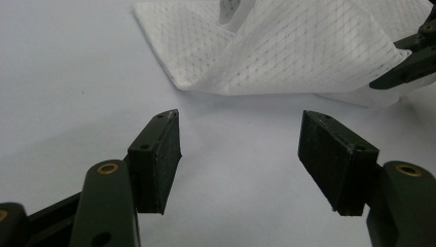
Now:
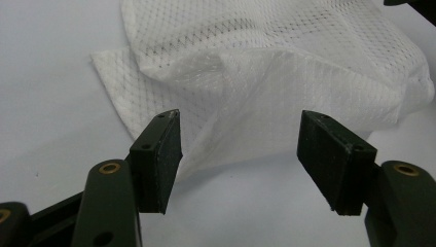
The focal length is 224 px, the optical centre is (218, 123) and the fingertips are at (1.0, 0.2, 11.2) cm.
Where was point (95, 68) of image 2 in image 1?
[136, 16]
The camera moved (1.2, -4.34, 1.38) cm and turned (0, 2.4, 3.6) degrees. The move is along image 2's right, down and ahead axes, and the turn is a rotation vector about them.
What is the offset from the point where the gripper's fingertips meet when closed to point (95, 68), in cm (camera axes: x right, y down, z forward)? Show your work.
Same point in image 1: (136, 16)
Lens distortion: small
With the camera's turn undone = (136, 16) rotated by (0, -2.4, -3.6) degrees = (118, 20)
Parallax in y = 20 − 68 = -48 px
Pixels from centre = 20 − 123 = -103 px
Depth = (focal length × move down − pixels from centre × move ahead) ÷ parallax = (224 × (-4.34) − (-103) × 1.38) ÷ (-48) = (-972.16 − (-142.14)) ÷ (-48) = -830.02 ÷ (-48) = 17.3 cm
Right of the camera = (x − centre x) × depth ÷ focal length = (95 − 218) × 17.3 ÷ 224 = -9.5 cm
Down from the camera = (y − centre y) × depth ÷ focal length = (68 − 123) × 17.3 ÷ 224 = -4.2 cm
From the fingertips = (right, down, depth) − fingertips = (-9.5, -4.2, 17.3) − (1.0, 0.2, 11.2) = (-10.5, -4.4, 6.1) cm
Between the fingers? no
